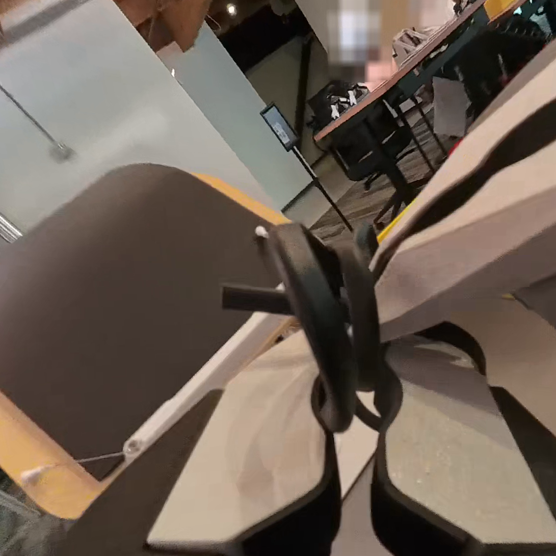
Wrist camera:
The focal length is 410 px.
1. Of the spot at pixel (315, 469) and the spot at pixel (151, 224), which lies nearer to the camera?
spot at pixel (315, 469)
2. Of the spot at pixel (180, 130) and the spot at pixel (69, 495), which lies nearer to the camera?
spot at pixel (69, 495)
3. Of the spot at pixel (448, 380) and the spot at pixel (146, 47), which lies nearer to the camera?
spot at pixel (448, 380)
4. Depth estimate for the spot at pixel (98, 31), please. (Unit: inches) Round it.
188
